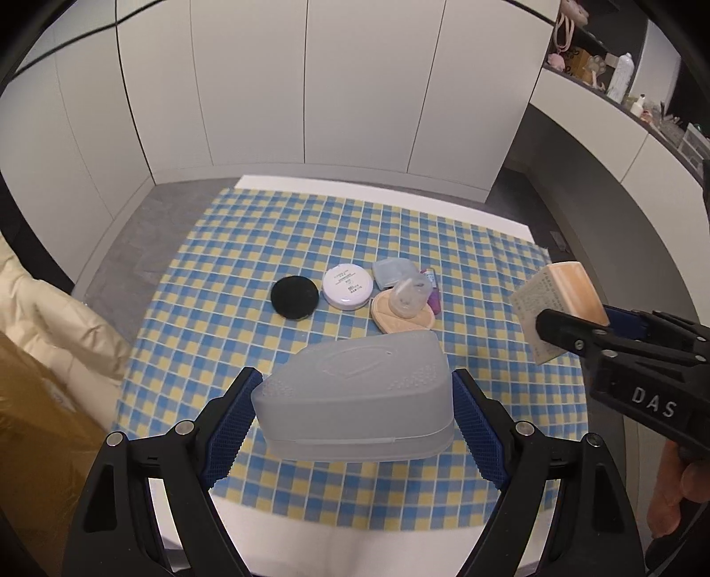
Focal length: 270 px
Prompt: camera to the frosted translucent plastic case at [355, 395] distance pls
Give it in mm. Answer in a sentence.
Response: Along the camera's viewing axis, the frosted translucent plastic case at [355, 395] is 92 mm out.

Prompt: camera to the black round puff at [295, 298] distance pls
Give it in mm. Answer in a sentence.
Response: Along the camera's viewing axis, the black round puff at [295, 298] is 292 mm out.

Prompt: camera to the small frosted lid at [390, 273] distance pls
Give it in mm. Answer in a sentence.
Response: Along the camera's viewing axis, the small frosted lid at [390, 273] is 315 mm out.

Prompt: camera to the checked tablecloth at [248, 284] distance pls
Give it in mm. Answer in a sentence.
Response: Along the camera's viewing axis, the checked tablecloth at [248, 284] is 308 mm out.

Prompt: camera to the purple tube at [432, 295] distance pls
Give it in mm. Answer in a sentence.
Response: Along the camera's viewing axis, the purple tube at [432, 295] is 303 mm out.

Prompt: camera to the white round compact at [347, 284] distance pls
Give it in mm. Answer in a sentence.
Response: Along the camera's viewing axis, the white round compact at [347, 284] is 300 mm out.

